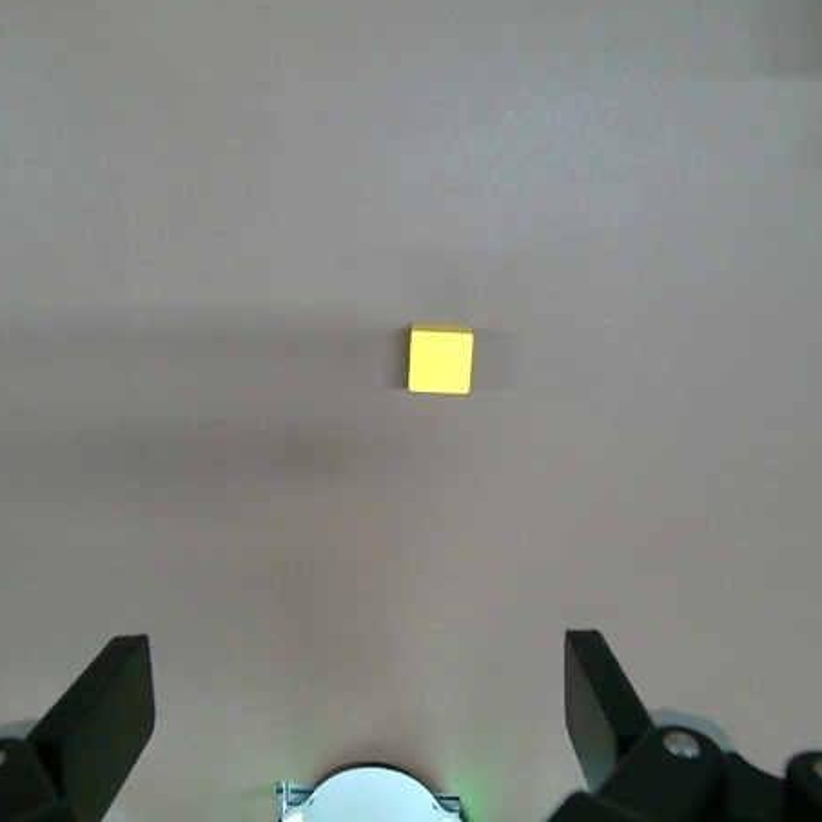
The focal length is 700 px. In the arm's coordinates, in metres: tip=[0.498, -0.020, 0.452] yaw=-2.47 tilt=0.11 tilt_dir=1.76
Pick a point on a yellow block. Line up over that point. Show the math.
Yellow block: pixel (440, 349)
Going straight down, the gripper lands at: (413, 354)
Error right in the image ≈ 0.021 m
Error up in the image ≈ 0.004 m
Image right, in the arm's axes = (cos(yaw), sin(yaw)) = (cos(-2.47), sin(-2.47)) = (-0.783, -0.622)
Image up, in the arm's axes = (-sin(yaw), cos(yaw)) = (0.622, -0.783)
Move = error right · image right + error up · image up = 0.021 · (-0.783, -0.622) + 0.004 · (0.622, -0.783) = (-0.014, -0.016) m
Goal = tip + move = (0.498, -0.020) + (-0.014, -0.016) = (0.484, -0.036) m
Distance to move = √((-0.014)² + (-0.016)²) = 0.021 m
Lined up to begin with (within 0.02 m)? 0.021 ≥ 0.02, so no
